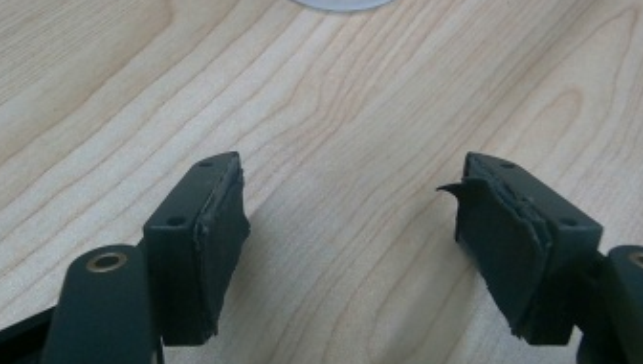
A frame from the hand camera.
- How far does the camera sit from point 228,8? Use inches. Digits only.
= 5.7
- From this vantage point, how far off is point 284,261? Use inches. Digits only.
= 4.1
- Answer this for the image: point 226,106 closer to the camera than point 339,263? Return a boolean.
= false
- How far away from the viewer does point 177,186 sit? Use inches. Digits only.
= 3.2
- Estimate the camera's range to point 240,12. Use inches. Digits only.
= 5.7
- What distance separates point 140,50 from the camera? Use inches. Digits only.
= 5.4
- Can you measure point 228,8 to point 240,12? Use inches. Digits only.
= 0.2
